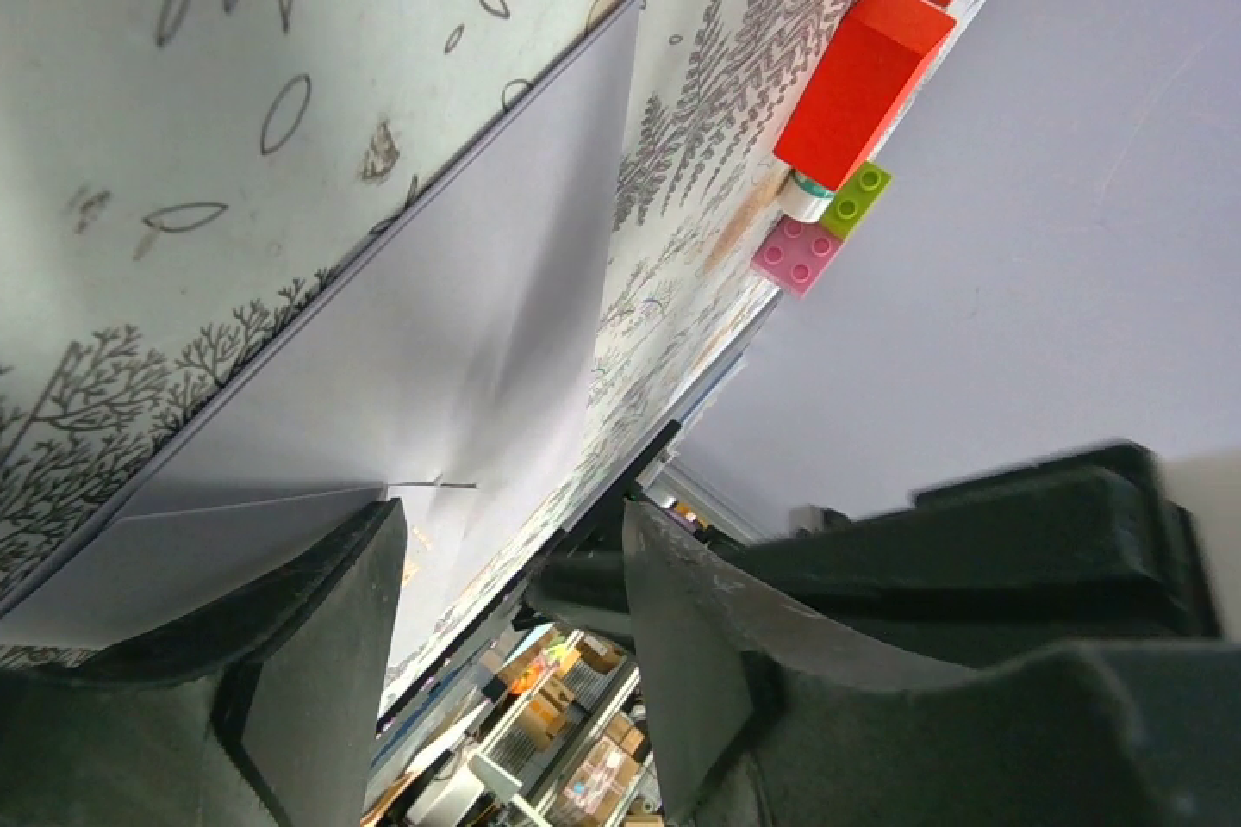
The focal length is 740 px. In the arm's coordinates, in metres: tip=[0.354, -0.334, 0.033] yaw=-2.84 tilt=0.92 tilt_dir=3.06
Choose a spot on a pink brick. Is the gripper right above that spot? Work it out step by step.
Pink brick: pixel (793, 257)
Spot straight below the gripper: (426, 452)
Gap right in the picture ≈ 0.230 m
Gap up in the picture ≈ -0.166 m (as if seen from straight overhead; perspective puts the point's pixel above the landing spot)
Picture right, in the arm's axes = (cos(yaw), sin(yaw)) = (cos(-2.84), sin(-2.84)) = (-0.955, -0.297)
Picture up, in the arm's axes = (-sin(yaw), cos(yaw)) = (0.297, -0.955)
Move = gap right × picture right + gap up × picture up = 0.230 × (-0.955, -0.297) + (-0.166) × (0.297, -0.955) = (-0.269, 0.090) m
Goal = tip + move = (0.354, -0.334) + (-0.269, 0.090) = (0.085, -0.244) m
Distance to move = √((-0.269)² + 0.090²) = 0.284 m
Lined up (within 0.02 m)? 0.284 ≥ 0.02, so no
